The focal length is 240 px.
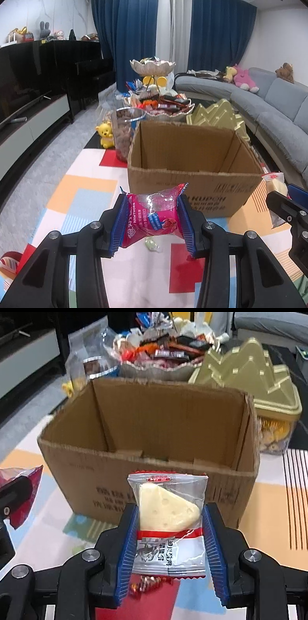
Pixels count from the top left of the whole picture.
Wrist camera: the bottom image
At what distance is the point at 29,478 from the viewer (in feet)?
0.53

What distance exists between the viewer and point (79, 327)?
5.556 feet

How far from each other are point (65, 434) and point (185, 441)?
0.587 ft

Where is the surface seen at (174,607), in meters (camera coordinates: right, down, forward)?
(0.021, 0.167, 0.250)

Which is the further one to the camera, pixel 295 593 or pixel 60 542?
pixel 60 542

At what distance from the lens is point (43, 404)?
4.633 feet

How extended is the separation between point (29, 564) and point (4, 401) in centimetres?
128.6

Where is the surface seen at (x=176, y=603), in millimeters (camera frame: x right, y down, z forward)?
(24, 164, 253)

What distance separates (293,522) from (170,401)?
0.835 ft

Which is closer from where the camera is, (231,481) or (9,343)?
(231,481)

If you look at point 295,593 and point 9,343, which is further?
point 9,343

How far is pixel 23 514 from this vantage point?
0.513ft

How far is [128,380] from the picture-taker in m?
0.32

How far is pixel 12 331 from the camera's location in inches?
53.26

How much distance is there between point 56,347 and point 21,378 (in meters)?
0.41

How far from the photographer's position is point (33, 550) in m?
0.31

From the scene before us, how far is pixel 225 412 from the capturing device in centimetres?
31.1
